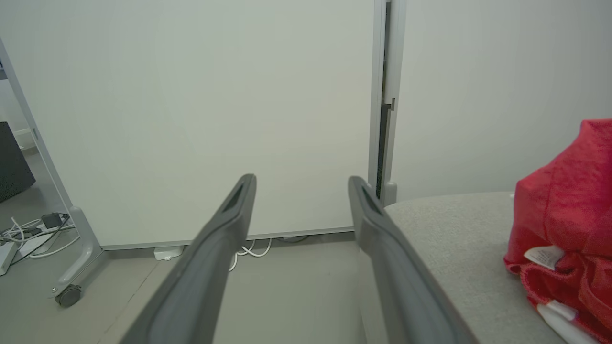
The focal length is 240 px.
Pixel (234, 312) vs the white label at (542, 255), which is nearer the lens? the white label at (542, 255)
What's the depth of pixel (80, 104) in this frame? around 614 mm
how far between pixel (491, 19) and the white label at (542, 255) around 625 mm
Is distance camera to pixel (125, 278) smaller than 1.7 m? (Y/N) Y
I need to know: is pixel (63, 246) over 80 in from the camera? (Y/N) N
